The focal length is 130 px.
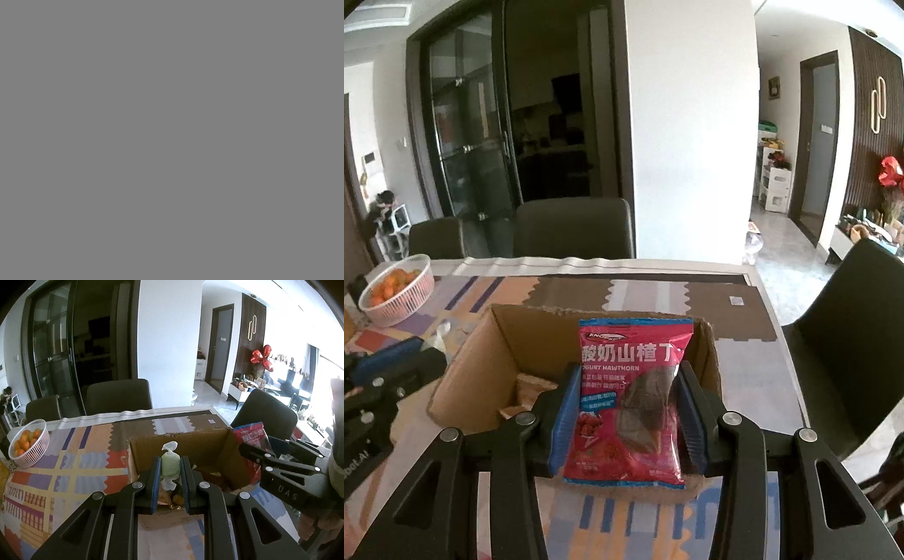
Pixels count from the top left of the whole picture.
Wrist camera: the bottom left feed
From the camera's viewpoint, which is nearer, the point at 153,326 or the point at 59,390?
the point at 153,326

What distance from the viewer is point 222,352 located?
2.749m

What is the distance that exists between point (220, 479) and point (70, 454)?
49.0 centimetres

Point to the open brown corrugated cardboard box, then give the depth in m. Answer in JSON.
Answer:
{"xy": [193, 444], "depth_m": 0.283}

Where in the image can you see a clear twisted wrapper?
(170,466)

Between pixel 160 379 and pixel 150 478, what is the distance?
4.299ft

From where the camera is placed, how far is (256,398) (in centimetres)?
67.5

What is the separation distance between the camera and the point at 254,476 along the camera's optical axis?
0.150 m

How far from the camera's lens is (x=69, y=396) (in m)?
1.251

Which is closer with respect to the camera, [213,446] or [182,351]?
[213,446]

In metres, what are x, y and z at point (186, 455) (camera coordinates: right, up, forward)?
(0.036, -0.065, 0.298)

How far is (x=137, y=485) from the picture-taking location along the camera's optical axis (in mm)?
76

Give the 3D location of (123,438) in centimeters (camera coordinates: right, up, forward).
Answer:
(-16.9, -4.3, 45.2)

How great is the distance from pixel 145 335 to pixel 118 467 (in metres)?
1.139

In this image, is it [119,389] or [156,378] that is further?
[156,378]

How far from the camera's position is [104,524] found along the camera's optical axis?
5.1cm

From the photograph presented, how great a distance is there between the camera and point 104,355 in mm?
2417

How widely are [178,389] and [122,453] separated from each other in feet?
3.748

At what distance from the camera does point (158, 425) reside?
52.8 cm
